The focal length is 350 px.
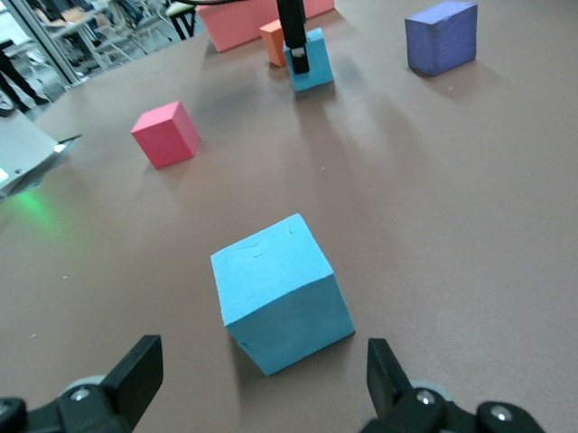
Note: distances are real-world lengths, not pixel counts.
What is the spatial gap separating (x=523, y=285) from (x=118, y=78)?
45.28 inches

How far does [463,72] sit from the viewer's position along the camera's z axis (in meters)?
0.42

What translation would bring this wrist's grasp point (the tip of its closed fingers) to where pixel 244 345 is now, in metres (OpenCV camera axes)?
(-0.015, 0.010, 0.027)

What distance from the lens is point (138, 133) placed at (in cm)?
45.0

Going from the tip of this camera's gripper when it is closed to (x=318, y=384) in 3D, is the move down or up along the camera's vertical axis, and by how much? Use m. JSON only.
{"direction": "down", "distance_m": 0.038}

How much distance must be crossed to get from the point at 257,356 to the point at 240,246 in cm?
6.6

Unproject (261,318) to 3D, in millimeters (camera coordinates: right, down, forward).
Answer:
(-16, 53, 184)

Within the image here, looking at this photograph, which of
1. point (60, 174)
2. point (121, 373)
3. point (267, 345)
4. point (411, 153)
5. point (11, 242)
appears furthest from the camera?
point (60, 174)

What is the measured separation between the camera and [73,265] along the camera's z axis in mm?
377

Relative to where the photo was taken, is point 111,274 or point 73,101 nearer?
point 111,274

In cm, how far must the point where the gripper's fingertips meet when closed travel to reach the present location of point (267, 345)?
3.7

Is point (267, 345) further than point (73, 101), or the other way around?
point (73, 101)

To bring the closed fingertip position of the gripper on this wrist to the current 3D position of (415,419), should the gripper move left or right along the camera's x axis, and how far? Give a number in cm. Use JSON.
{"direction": "right", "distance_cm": 4.5}

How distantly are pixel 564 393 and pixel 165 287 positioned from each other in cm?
27.8

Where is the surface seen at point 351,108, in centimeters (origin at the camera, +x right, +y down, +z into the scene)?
(7.6, -13.7, 43.8)

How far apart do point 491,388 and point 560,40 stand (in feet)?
1.39

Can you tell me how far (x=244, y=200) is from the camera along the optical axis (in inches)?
14.32

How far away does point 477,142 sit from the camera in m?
0.32

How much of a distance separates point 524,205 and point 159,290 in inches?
11.71

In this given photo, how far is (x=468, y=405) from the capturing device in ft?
0.56

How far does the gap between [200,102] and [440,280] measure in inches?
21.56

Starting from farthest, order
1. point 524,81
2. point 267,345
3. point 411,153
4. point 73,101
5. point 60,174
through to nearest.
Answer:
point 73,101
point 60,174
point 524,81
point 411,153
point 267,345

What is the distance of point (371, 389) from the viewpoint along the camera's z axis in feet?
0.46

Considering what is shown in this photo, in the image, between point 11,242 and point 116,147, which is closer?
point 11,242

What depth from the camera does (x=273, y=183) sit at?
14.57 inches

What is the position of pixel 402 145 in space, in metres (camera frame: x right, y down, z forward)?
(0.111, -0.072, 0.348)

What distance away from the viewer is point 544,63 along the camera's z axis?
0.38m
